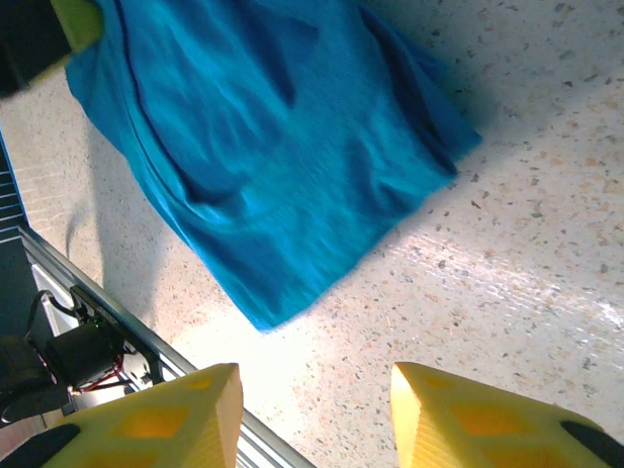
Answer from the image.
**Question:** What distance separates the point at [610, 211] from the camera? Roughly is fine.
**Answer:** 12 centimeters.

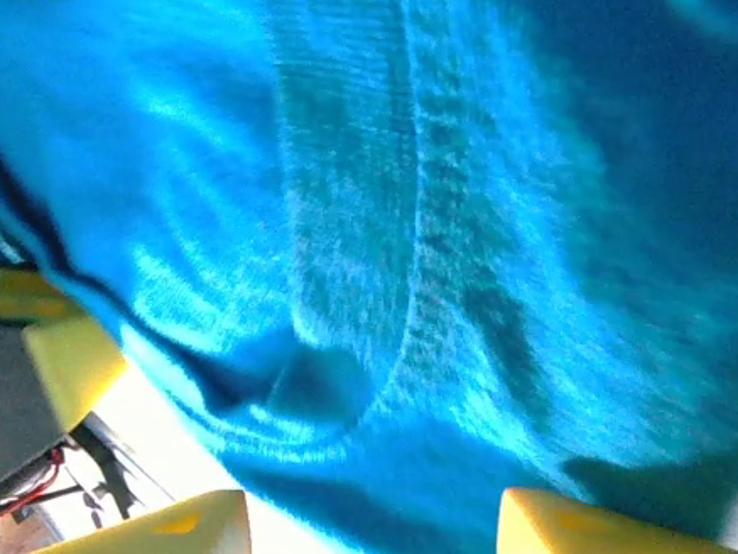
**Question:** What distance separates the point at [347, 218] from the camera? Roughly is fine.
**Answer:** 12 centimeters.

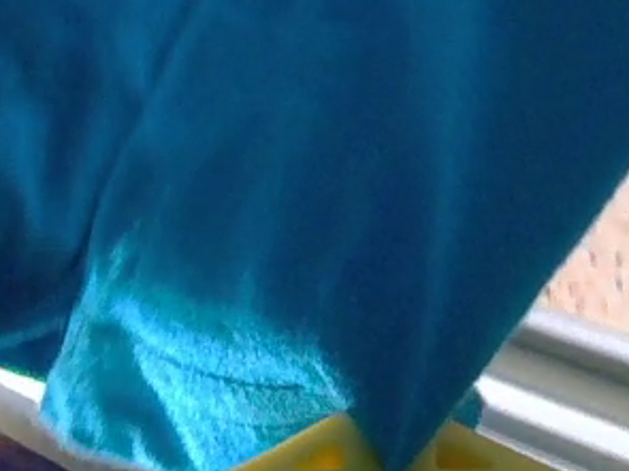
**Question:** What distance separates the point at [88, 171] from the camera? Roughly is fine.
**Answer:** 18 centimeters.

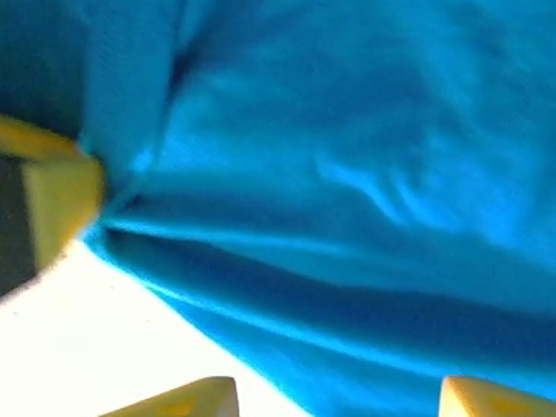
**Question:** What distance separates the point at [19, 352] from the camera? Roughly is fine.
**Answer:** 31 centimeters.

